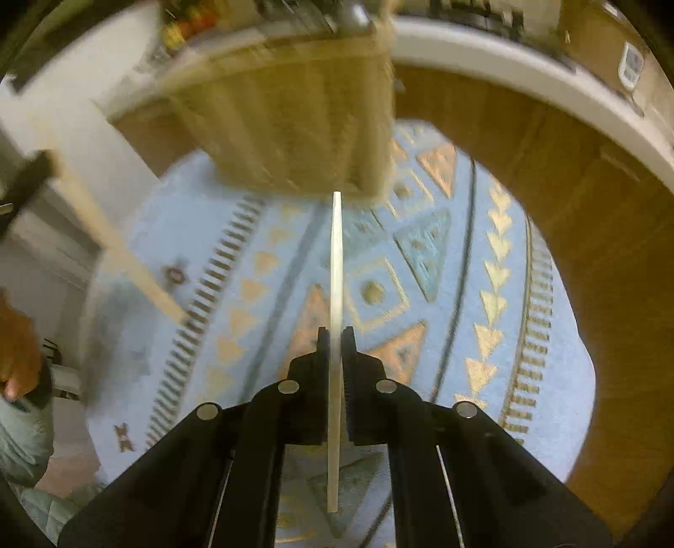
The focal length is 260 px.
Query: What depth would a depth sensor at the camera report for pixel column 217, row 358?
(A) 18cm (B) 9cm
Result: (A) 18cm
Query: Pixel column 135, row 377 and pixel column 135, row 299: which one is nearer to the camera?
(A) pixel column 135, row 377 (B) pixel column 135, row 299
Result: (A) pixel column 135, row 377
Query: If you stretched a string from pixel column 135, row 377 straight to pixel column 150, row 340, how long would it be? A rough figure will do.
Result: 4cm
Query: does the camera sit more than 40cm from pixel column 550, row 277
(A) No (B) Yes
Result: (A) No
